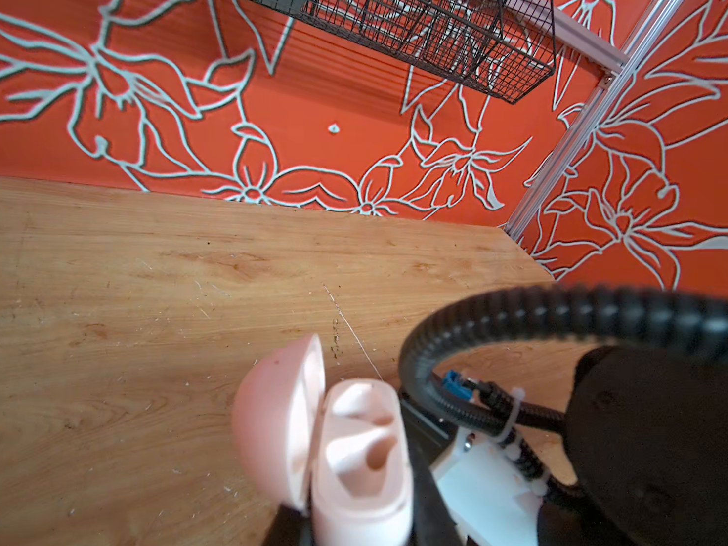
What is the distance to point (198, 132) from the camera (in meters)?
0.466

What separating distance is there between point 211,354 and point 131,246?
17.9 cm

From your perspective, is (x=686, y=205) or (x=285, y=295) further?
(x=686, y=205)

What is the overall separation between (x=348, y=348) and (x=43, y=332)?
0.288 metres

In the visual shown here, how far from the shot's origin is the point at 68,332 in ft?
0.958

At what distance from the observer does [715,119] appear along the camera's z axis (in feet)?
2.011

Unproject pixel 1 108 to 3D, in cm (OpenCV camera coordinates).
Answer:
(-41.4, -17.5, 36.7)

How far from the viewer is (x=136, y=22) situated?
0.371m

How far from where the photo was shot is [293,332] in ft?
1.259

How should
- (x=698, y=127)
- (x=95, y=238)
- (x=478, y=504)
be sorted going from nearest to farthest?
1. (x=478, y=504)
2. (x=95, y=238)
3. (x=698, y=127)

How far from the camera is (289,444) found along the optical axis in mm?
66

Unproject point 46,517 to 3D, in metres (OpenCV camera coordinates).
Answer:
(-0.200, 0.144, 0.205)

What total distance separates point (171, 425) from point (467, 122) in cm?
66.4

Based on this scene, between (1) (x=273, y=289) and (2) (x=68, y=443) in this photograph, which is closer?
(2) (x=68, y=443)

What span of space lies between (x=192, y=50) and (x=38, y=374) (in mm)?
368

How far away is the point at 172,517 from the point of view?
0.227 meters

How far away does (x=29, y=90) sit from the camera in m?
0.368

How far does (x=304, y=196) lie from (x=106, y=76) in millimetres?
307

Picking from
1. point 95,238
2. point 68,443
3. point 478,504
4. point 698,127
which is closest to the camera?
point 478,504

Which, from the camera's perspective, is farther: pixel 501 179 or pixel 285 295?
pixel 501 179

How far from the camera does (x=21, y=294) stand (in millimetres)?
301

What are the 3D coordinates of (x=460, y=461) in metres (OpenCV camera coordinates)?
(0.043, 0.079, 0.151)

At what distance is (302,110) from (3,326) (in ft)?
1.377
